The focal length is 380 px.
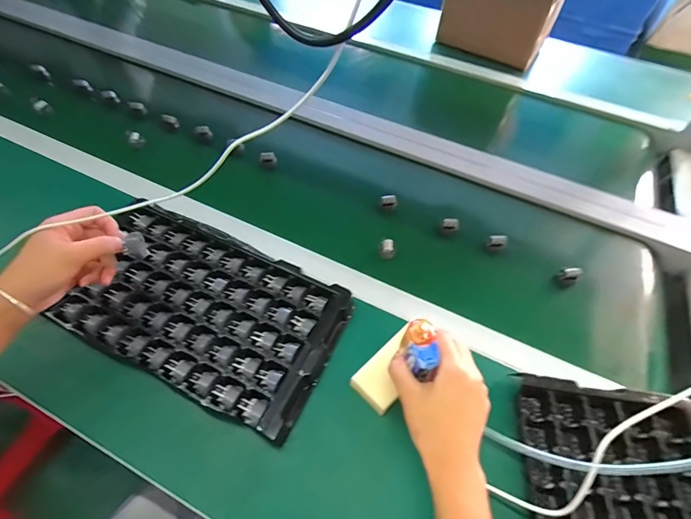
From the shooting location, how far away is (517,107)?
107.1 centimetres

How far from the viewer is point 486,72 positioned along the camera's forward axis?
1.043 metres

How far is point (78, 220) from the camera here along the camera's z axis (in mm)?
397

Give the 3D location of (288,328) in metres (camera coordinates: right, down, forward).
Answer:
(-0.069, 0.084, 0.463)

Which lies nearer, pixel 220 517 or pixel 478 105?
pixel 220 517

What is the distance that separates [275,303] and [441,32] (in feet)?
3.007

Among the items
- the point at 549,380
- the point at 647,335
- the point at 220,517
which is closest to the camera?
the point at 220,517

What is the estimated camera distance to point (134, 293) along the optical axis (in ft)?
1.589

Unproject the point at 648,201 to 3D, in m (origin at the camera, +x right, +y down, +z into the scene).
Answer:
(0.606, -0.116, 0.754)

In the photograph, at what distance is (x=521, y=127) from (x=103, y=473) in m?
1.448

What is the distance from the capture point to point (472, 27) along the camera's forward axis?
0.988 meters

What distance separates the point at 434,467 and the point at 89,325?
41.9 centimetres

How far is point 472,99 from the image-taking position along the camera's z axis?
110.9 cm

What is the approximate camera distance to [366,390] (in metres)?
0.424

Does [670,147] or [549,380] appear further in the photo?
[670,147]

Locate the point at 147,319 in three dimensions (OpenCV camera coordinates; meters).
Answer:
(-0.242, 0.073, 0.462)

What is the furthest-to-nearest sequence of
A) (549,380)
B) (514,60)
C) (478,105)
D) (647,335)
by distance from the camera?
(478,105) → (514,60) → (647,335) → (549,380)

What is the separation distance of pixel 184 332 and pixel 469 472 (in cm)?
34.5

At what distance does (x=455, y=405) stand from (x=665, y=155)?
912 mm

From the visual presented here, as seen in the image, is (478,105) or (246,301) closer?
(246,301)

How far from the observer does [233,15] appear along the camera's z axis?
1.748 metres

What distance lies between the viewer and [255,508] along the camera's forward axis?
0.382 m

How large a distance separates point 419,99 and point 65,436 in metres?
1.322
